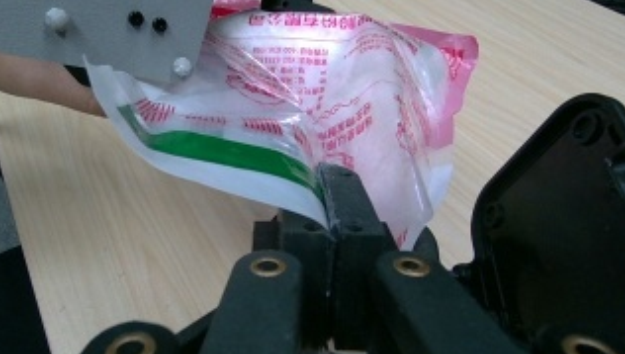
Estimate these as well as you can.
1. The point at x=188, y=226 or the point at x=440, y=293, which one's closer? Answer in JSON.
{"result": "point at x=440, y=293"}
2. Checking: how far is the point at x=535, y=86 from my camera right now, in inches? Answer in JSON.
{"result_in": 15.5}
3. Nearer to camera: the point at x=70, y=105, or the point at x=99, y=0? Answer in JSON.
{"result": "point at x=99, y=0"}
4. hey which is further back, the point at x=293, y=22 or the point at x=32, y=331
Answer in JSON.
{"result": "point at x=32, y=331"}
